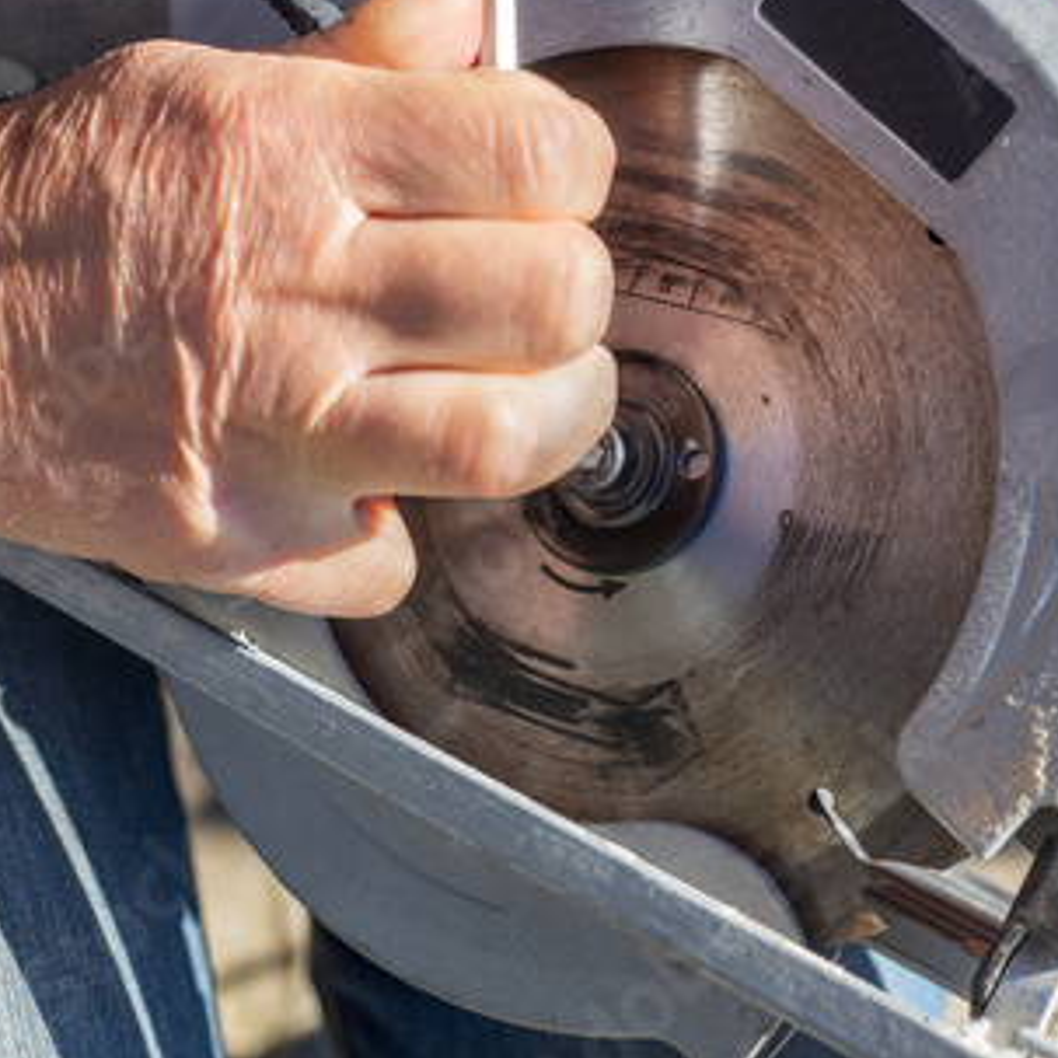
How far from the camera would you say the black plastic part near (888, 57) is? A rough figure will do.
17 inches
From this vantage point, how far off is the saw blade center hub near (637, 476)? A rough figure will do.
19 inches
